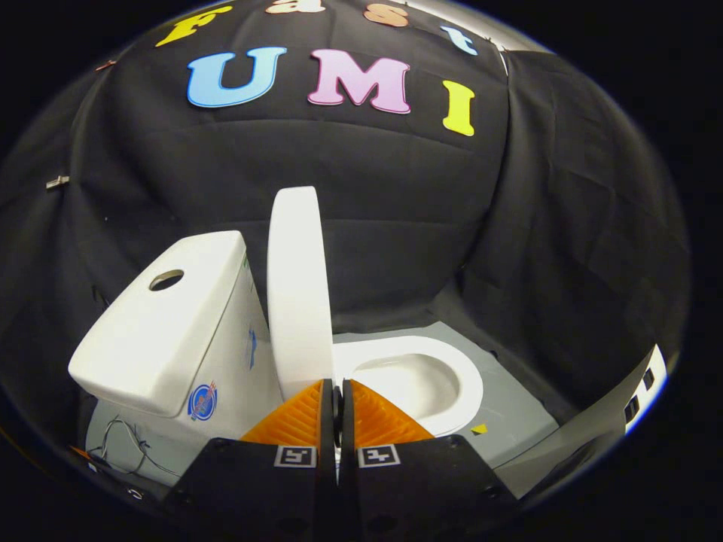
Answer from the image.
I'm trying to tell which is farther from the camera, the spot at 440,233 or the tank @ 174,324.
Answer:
The spot at 440,233 is the more distant one.
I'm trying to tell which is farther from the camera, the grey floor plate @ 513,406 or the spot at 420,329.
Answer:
The spot at 420,329 is the more distant one.
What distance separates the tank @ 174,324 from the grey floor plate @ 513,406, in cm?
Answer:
Somewhere around 113.6 cm.
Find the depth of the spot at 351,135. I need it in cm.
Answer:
I'd estimate 66.2 cm.
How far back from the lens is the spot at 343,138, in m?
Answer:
The depth is 0.660 m.
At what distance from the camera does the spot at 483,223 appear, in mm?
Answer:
The depth is 1037 mm.
